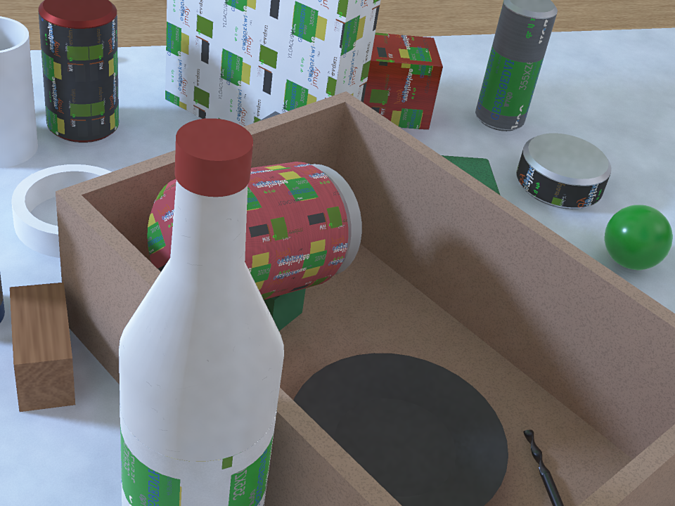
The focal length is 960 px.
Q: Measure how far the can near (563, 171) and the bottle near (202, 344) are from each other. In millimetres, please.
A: Roughly 560 mm in a straight line.
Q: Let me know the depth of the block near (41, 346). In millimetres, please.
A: I'd estimate 621 mm.
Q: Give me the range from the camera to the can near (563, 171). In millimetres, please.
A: Roughly 886 mm.
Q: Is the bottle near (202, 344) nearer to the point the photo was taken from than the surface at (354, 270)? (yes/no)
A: yes
